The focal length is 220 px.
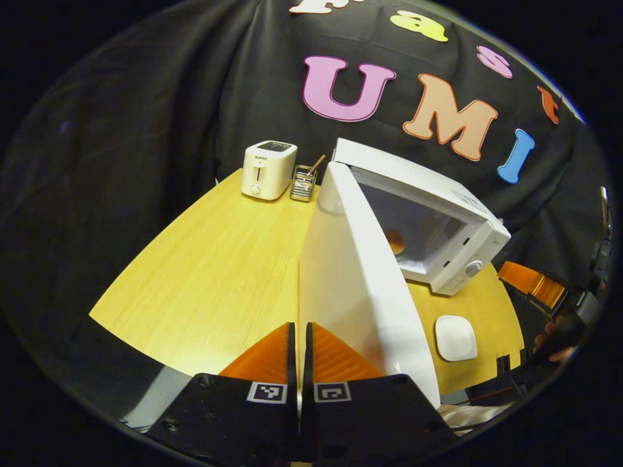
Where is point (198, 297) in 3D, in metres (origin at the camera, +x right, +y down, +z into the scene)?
(-0.181, 0.116, 0.290)

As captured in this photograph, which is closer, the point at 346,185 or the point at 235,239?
the point at 346,185

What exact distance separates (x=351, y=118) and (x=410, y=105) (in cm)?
22.9

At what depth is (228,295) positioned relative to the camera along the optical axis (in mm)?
311

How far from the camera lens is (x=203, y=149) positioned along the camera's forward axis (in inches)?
26.47

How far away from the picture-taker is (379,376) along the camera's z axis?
76 millimetres

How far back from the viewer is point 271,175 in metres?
0.51

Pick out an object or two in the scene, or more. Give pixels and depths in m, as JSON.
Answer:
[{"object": "door", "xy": [354, 292], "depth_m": 0.144}, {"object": "toaster", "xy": [268, 169], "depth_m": 0.499}, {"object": "utensil holder", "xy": [302, 186], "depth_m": 0.592}]

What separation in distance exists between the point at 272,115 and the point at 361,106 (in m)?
0.33

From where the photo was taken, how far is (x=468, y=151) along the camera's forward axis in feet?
1.90

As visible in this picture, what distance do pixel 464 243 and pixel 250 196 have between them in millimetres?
555

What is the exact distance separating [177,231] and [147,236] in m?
0.23

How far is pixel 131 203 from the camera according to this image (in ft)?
1.31

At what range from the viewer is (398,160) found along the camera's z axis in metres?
0.45

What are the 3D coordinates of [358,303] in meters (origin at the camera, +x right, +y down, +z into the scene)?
(0.032, 0.054, 0.134)

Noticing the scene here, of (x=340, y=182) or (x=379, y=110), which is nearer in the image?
(x=340, y=182)

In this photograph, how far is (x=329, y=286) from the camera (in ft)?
0.66

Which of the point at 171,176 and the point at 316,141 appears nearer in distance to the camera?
the point at 171,176
